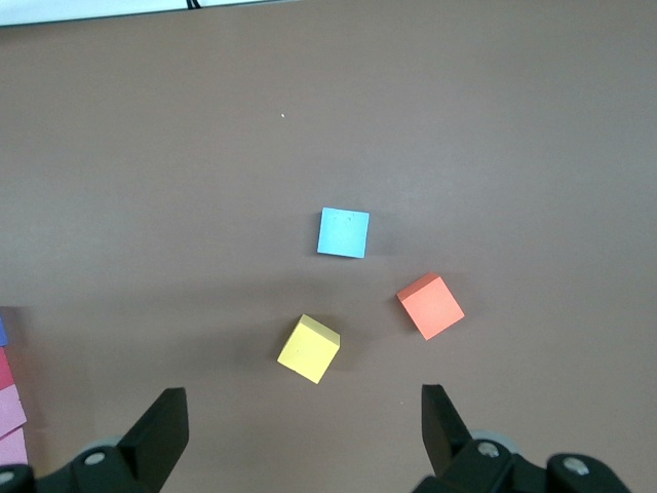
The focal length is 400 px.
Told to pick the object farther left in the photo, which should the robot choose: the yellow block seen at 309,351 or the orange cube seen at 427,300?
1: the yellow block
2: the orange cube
1: the yellow block

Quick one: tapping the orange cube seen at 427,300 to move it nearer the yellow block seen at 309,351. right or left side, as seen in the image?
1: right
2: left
1: right

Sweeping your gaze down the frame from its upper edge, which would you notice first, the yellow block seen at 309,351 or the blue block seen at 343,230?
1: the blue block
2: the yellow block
1: the blue block

